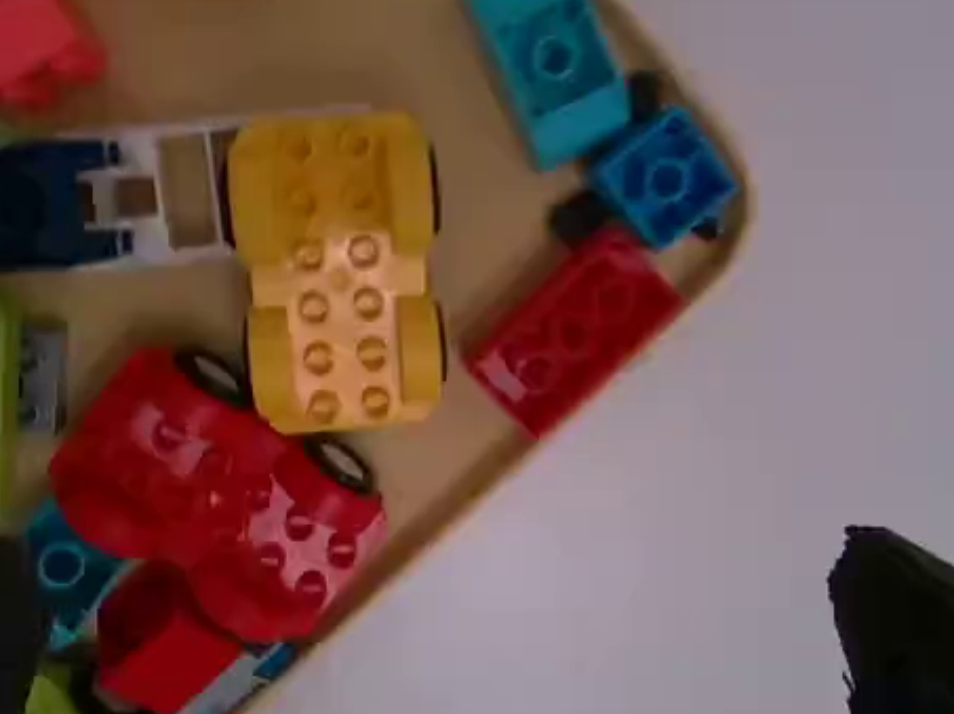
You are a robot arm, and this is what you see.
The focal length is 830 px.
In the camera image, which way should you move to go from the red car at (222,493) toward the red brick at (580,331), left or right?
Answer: right
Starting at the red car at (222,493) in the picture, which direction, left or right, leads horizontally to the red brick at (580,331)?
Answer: right
